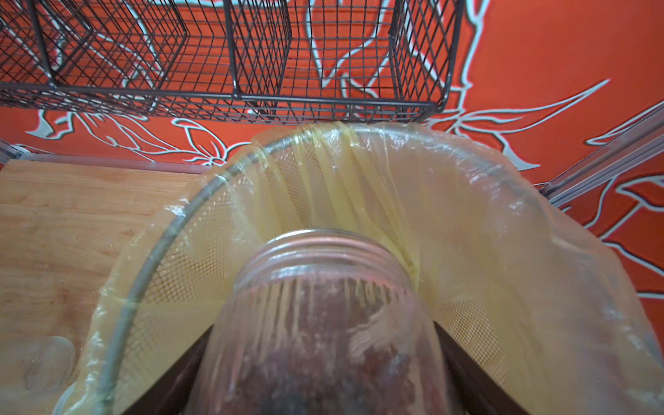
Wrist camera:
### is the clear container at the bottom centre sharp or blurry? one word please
blurry

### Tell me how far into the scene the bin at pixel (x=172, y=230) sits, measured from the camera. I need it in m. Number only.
0.136

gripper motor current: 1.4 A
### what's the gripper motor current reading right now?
The gripper motor current is reading 1.4 A.

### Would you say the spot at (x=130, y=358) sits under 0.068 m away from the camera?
no

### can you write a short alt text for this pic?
A clear container is held over a round bin lined with a thin yellowish bag, near a patterned red surface.

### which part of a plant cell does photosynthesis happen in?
the chloroplasts

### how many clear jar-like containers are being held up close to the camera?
just one

